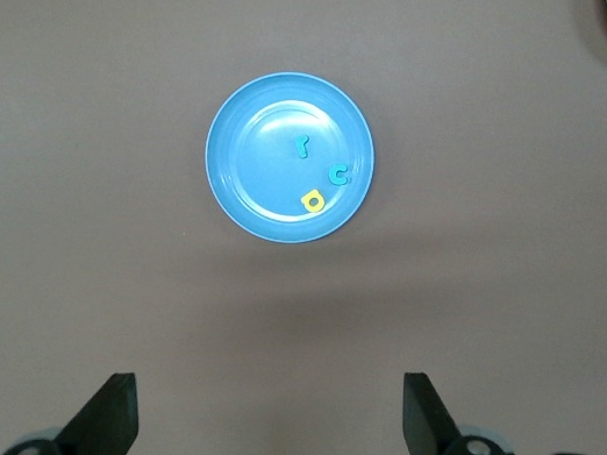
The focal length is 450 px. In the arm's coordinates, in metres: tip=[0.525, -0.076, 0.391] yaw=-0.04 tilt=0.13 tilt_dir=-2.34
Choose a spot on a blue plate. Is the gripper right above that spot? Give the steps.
Blue plate: at (290, 149)
Going straight down, the gripper lands at: (320, 203)
Offset right in the picture ~ -0.036 m
Offset up in the picture ~ 0.066 m
Picture right, in the arm's axes = (cos(yaw), sin(yaw)) = (cos(-0.04), sin(-0.04)) = (0.999, -0.040)
Picture up, in the arm's axes = (-sin(yaw), cos(yaw)) = (0.040, 0.999)
Move = offset right * picture right + offset up * picture up = -0.036 * (0.999, -0.040) + 0.066 * (0.040, 0.999) = (-0.033, 0.067) m
New position = tip + move = (0.525, -0.076) + (-0.033, 0.067) = (0.492, -0.009) m
Distance to move = sqrt((-0.033)**2 + 0.067**2) = 0.075 m
Lined up (within 0.02 m)? 0.075 >= 0.02, so no
